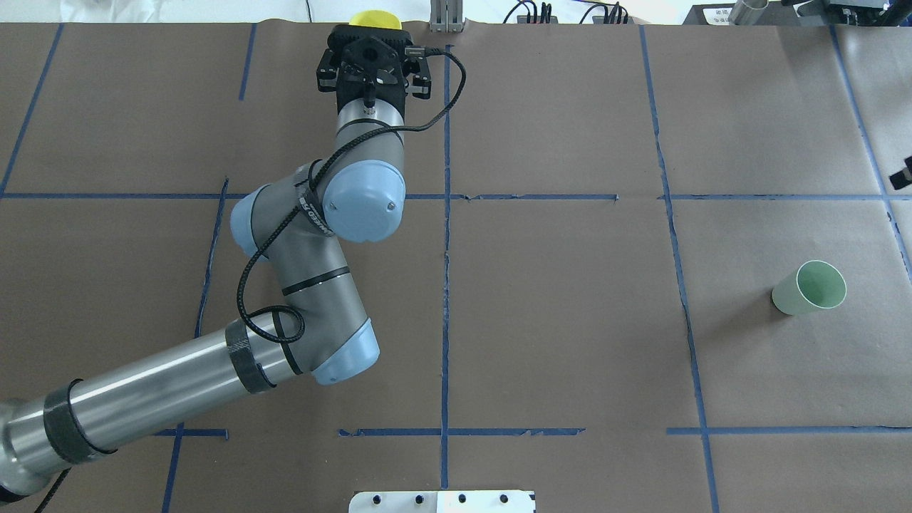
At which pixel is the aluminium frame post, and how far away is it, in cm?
(447, 16), 99.3 cm
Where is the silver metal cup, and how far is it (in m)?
(740, 14), 1.079 m
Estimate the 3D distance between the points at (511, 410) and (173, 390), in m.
0.470
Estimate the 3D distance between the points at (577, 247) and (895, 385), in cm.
53.9
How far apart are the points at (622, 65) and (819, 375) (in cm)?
65.7
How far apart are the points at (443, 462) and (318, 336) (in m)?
0.341
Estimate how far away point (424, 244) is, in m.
0.864
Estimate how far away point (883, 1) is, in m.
1.161
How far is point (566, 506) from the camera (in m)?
0.720
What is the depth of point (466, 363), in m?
0.792
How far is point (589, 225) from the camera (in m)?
0.882
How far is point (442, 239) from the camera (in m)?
0.865
